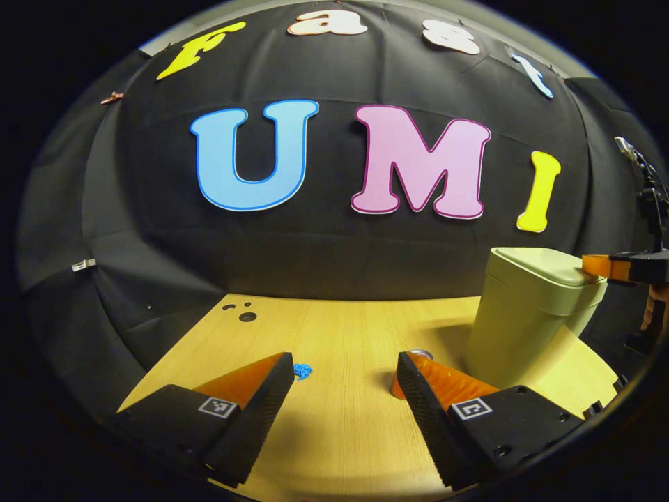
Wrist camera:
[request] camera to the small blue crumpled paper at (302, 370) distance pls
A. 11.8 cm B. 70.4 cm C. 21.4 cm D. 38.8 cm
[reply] D. 38.8 cm
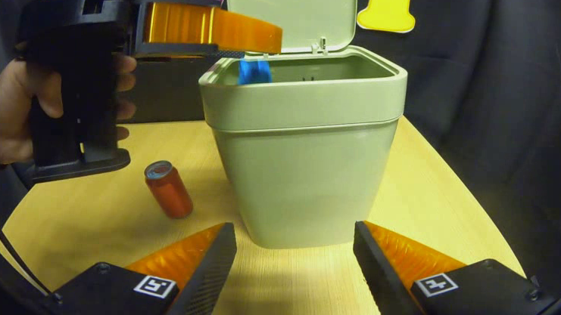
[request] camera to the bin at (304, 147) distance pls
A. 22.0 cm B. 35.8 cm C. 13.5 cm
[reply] A. 22.0 cm
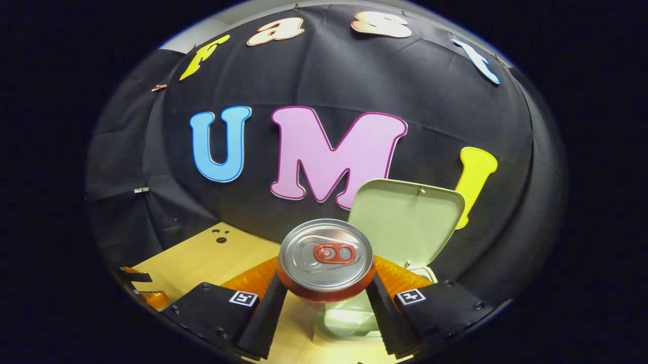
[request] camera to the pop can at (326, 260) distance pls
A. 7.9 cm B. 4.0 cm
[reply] A. 7.9 cm
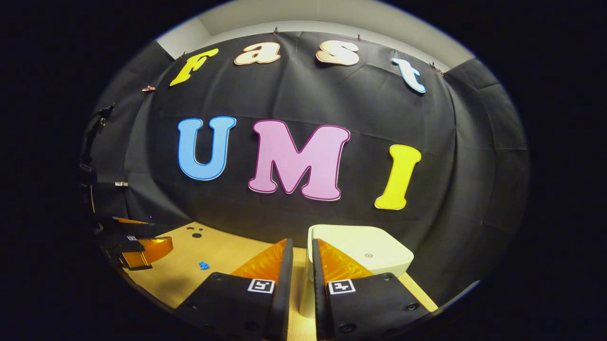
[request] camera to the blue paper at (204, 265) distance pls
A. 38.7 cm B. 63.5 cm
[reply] A. 38.7 cm
